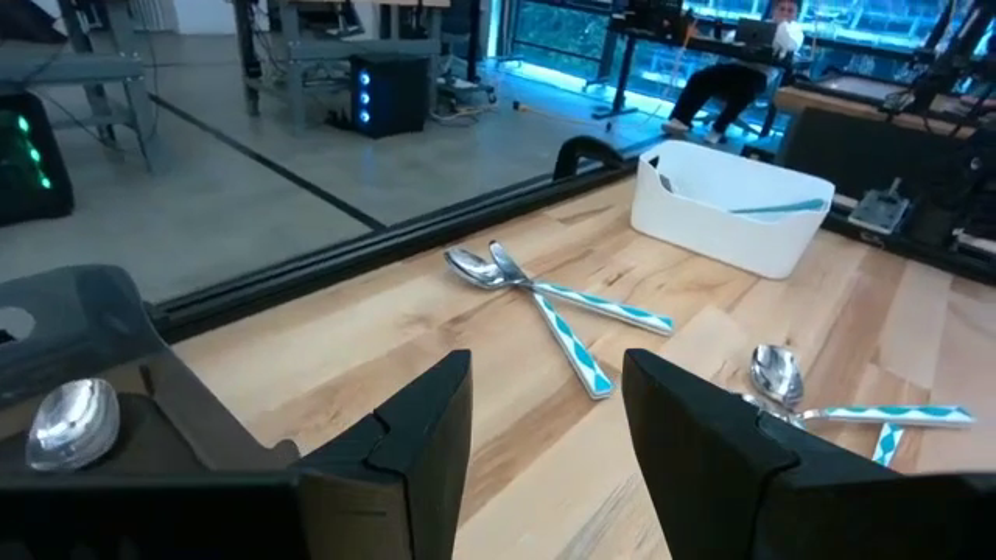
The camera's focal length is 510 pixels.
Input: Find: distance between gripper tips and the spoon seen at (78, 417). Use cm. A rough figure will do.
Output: Distance from the claw tips to the spoon seen at (78, 417) is estimated at 27 centimeters.
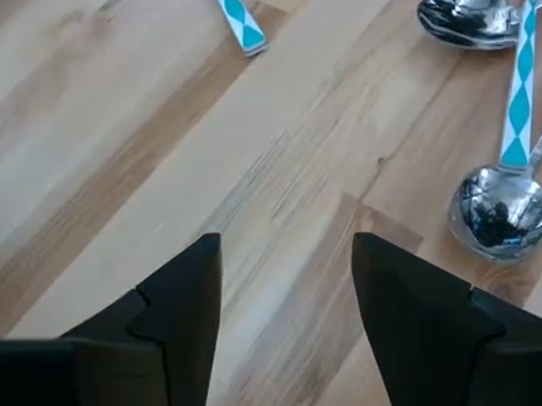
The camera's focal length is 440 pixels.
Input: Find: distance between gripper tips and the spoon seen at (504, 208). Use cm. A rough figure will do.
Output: Distance from the claw tips to the spoon seen at (504, 208) is estimated at 11 centimeters.
